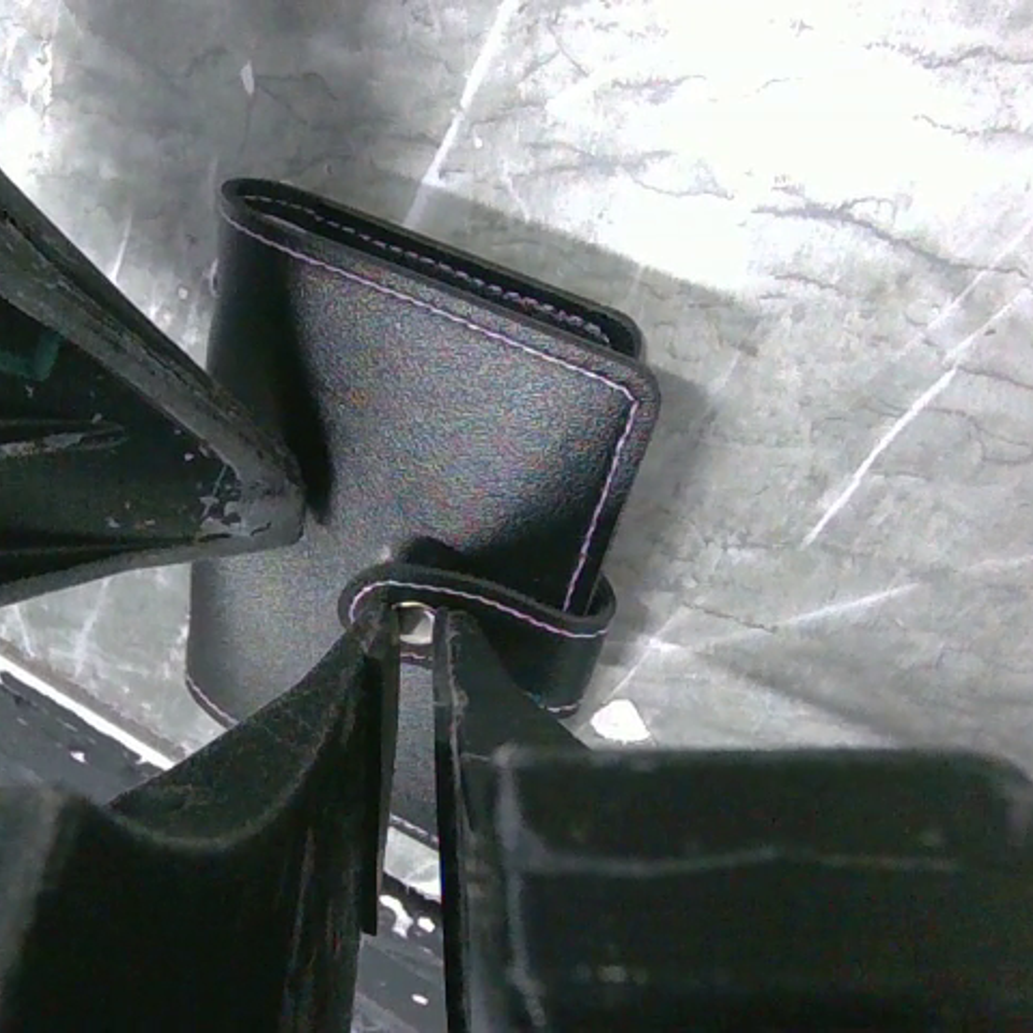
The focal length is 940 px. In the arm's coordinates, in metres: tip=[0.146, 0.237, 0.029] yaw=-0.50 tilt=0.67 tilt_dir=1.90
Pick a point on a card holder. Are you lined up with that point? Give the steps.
Card holder: pixel (450, 420)
Spot straight below the gripper: (485, 570)
Offset right in the picture ≈ 0.004 m
Offset up in the picture ≈ 0.034 m
Picture right, in the arm's axes = (cos(yaw), sin(yaw)) = (cos(-0.50), sin(-0.50)) = (0.878, -0.479)
Picture up, in the arm's axes = (-sin(yaw), cos(yaw)) = (0.479, 0.878)
Move = offset right · picture right + offset up · picture up = 0.004 · (0.878, -0.479) + 0.034 · (0.479, 0.878) = (0.020, 0.028) m
New position = tip + move = (0.146, 0.237) + (0.020, 0.028) = (0.166, 0.265) m
Distance to move = √(0.020² + 0.028²) = 0.034 m
Lined up (within 0.02 m)? 0.034 ≥ 0.02, so no
